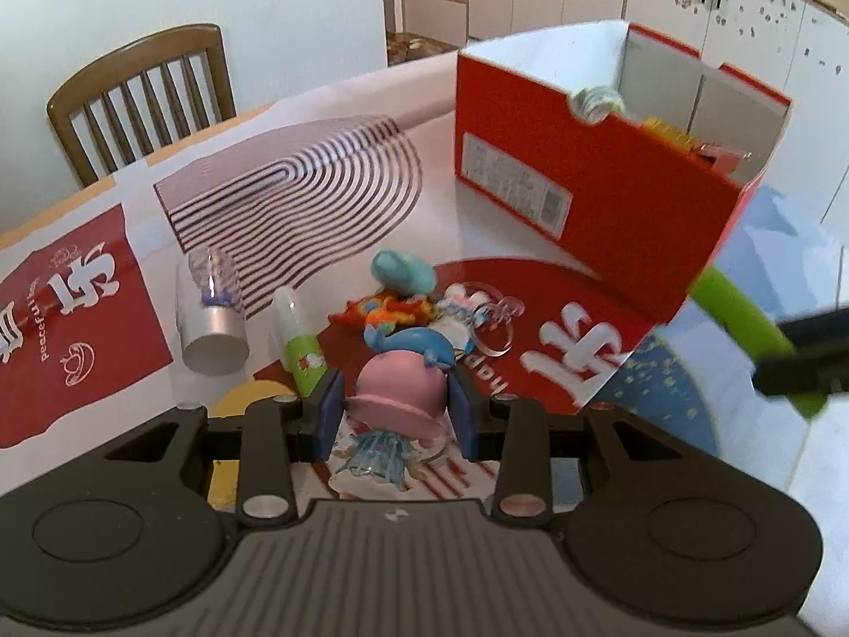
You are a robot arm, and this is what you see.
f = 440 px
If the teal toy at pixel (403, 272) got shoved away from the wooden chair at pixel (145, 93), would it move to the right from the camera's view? Yes
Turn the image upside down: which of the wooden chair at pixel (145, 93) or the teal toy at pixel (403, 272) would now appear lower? The wooden chair
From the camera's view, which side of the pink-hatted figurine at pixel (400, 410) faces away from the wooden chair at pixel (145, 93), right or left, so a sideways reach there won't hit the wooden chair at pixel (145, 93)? Right
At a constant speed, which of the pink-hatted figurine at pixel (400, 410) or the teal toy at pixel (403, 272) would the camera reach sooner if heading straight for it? The pink-hatted figurine
